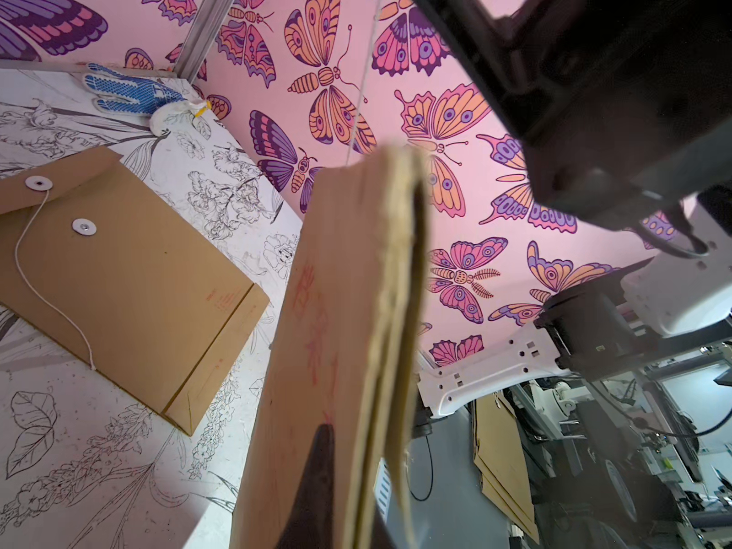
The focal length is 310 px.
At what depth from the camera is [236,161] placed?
2.138 feet

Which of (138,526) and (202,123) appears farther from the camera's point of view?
(202,123)

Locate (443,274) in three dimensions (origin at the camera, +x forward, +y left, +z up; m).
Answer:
(0.762, -0.179, 0.000)

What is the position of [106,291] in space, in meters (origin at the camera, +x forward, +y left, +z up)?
(0.342, 0.313, -0.019)

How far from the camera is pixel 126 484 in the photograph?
286 mm

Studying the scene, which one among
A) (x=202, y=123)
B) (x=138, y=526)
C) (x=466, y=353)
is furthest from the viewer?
(x=466, y=353)

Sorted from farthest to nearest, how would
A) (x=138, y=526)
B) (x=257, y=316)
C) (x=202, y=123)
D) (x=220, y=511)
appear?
(x=202, y=123)
(x=257, y=316)
(x=220, y=511)
(x=138, y=526)

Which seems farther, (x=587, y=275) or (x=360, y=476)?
(x=587, y=275)

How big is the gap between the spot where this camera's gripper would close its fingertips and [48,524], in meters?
0.330

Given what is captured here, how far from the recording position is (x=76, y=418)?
278 mm

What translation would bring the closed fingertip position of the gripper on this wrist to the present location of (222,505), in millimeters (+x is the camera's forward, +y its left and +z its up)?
(246, 156, -198)

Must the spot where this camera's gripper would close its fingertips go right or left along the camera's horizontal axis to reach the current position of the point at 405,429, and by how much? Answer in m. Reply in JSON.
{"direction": "right", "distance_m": 0.019}

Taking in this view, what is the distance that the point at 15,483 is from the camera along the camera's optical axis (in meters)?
0.231

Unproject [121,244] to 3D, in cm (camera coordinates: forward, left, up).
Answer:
(38.0, 32.7, 3.7)

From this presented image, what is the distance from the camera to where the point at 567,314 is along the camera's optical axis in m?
0.398

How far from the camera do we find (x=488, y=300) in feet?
2.505

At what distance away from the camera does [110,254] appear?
0.365 m

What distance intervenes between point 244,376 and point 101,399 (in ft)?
0.557

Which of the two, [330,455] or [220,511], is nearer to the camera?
[330,455]

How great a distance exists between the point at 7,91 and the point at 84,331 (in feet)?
1.100

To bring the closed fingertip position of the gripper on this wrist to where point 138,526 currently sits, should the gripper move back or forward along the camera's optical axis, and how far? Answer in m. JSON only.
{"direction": "forward", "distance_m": 0.184}

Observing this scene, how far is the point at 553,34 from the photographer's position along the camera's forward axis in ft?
0.311

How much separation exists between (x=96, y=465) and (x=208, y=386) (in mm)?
128

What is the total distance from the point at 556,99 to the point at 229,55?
0.782 m

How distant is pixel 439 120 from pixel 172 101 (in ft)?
1.709

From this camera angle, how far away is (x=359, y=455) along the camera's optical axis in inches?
3.06

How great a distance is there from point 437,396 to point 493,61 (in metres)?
0.445
